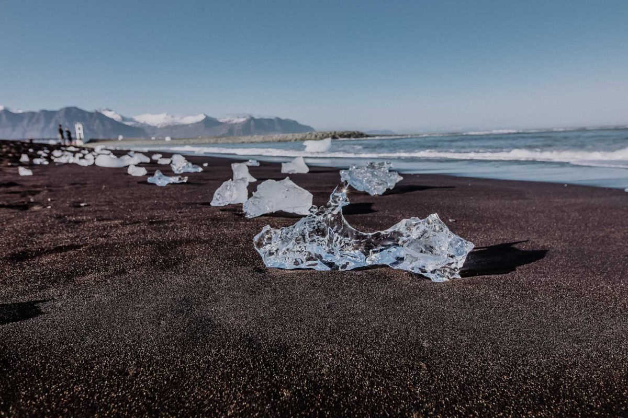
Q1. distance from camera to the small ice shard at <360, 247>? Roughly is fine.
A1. 1.3 metres

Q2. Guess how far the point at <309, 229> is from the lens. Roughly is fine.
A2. 1.3 metres

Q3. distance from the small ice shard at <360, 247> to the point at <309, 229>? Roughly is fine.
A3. 0.2 metres

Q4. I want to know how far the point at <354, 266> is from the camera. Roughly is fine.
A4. 1.3 metres

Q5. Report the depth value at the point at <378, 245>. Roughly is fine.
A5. 1.3 metres

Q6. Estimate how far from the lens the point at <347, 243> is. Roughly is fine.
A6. 1.3 metres

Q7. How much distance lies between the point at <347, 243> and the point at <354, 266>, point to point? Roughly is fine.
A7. 0.1 metres

